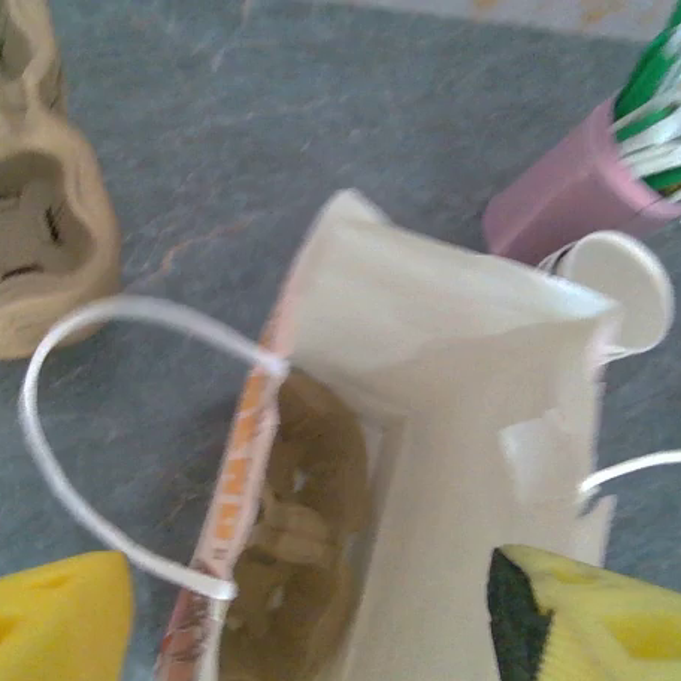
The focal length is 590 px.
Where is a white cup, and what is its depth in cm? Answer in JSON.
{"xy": [610, 262], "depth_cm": 40.6}
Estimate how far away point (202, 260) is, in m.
0.468
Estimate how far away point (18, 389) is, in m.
0.405
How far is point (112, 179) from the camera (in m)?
0.465
